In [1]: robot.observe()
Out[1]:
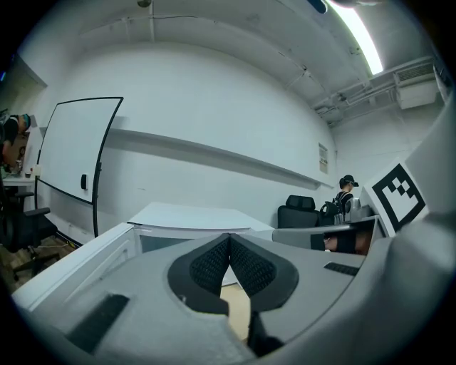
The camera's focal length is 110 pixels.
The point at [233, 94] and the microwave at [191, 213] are 130 centimetres apart.
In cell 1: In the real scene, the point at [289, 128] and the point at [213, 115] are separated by 108 centimetres, point to point.
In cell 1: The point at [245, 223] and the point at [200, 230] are 18 centimetres apart.
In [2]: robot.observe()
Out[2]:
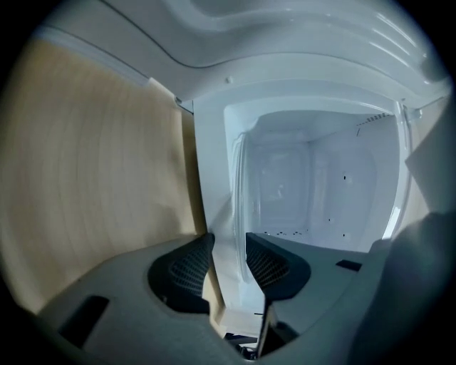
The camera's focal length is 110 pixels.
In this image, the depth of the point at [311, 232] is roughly 26 centimetres.
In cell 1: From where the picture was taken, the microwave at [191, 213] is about 39 centimetres away.
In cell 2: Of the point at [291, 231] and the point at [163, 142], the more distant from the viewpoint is the point at [291, 231].
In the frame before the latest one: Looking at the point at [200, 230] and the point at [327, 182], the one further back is the point at [327, 182].
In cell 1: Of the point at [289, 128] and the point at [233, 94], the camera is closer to the point at [233, 94].
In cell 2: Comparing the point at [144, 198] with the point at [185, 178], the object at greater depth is the point at [185, 178].
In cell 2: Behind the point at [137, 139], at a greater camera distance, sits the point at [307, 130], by 14 centimetres.
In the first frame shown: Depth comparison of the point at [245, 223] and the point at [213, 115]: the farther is the point at [213, 115].
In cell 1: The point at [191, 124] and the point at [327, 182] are 258 centimetres apart.
